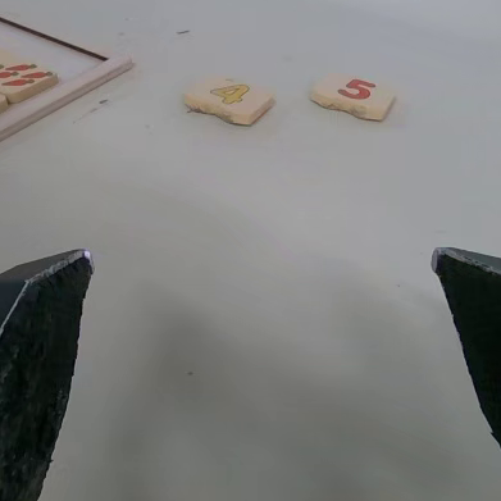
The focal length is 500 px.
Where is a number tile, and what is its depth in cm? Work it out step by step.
Position in the image: (341, 92)
Edge pixels: (316, 84), (391, 107)
Apparent size = √((391 − 316)² + (107 − 84)²) = 78 px
Actual size ≈ 3.7 cm
Distance from the camera = focal length × actual size / apparent size = 500 × 3.7 / 78 = 23.7 cm
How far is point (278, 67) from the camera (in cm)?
26.4
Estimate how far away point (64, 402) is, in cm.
8.6
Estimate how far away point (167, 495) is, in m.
0.105
